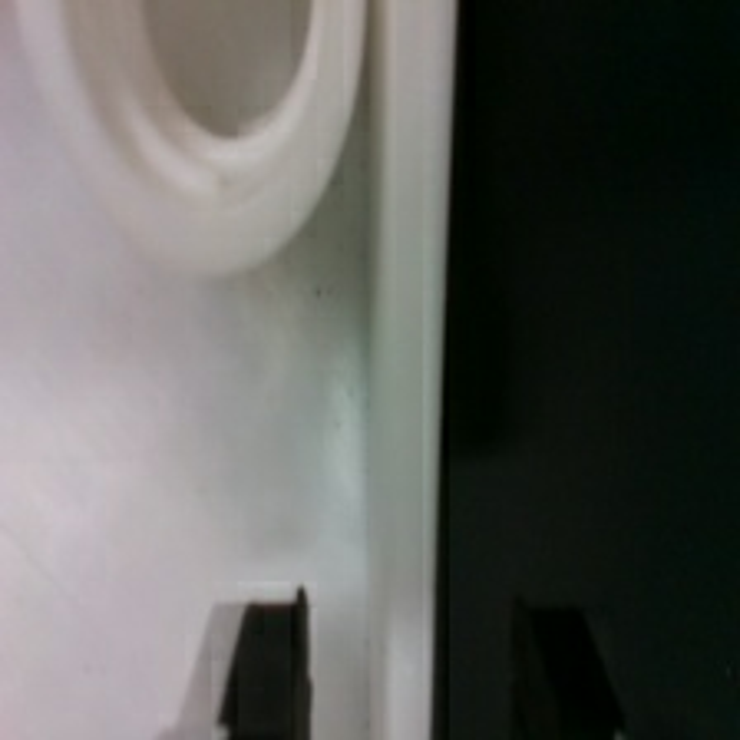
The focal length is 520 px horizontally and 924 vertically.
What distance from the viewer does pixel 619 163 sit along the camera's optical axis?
89mm

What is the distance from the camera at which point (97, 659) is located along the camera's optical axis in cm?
9.9

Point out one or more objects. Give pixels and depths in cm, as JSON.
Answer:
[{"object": "round corner socket", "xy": [219, 117], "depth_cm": 7.8}]

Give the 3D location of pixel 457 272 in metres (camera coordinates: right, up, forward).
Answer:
(0.014, 0.009, 0.090)

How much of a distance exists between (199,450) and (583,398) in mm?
70

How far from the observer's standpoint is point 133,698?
0.334ft

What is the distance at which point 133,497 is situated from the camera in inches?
3.62

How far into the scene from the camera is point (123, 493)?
9.2 cm

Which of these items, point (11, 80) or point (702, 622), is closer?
point (11, 80)

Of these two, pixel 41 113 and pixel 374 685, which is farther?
pixel 374 685

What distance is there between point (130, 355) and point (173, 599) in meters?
0.03

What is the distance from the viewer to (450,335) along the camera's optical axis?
93 millimetres

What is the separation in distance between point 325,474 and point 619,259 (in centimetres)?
5.6

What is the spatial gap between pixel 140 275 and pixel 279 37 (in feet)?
0.10

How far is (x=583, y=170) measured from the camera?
0.09 meters

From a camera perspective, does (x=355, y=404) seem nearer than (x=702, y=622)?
Yes

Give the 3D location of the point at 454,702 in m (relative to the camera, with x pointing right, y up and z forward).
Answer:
(0.017, -0.041, 0.112)

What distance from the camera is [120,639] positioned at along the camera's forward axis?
9.8 cm
